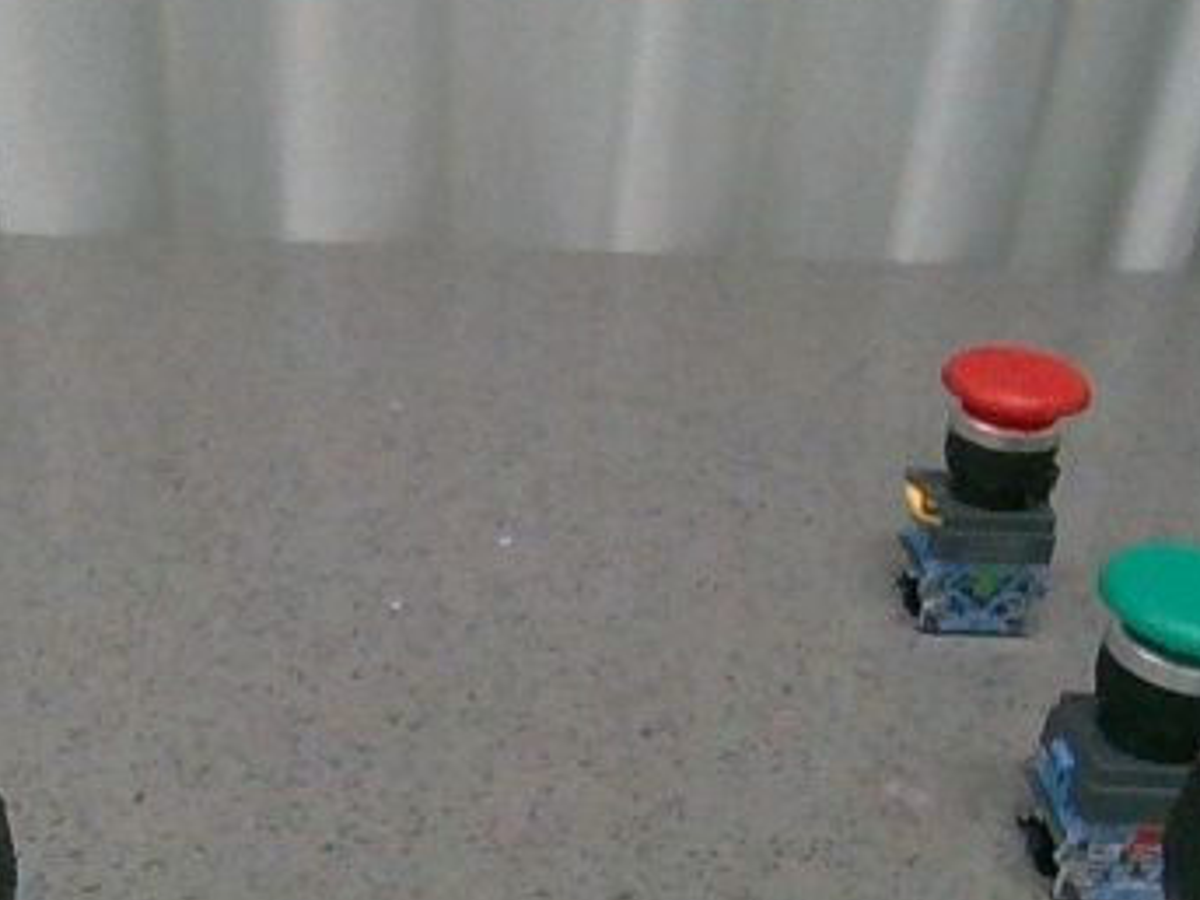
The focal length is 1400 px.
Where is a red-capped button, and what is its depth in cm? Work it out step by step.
Pixel: (1016, 386)
Edges: (942, 376), (1090, 401)
Size in pixels = √((1090 − 942)² + (401 − 376)²) = 150 px
Actual size ≈ 3.8 cm
Depth = focal length × actual size ÷ size in pixels = 1400 × 3.8 ÷ 150 = 35.5 cm
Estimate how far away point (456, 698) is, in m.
0.370
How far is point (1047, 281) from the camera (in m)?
0.682
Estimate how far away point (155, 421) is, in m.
0.515
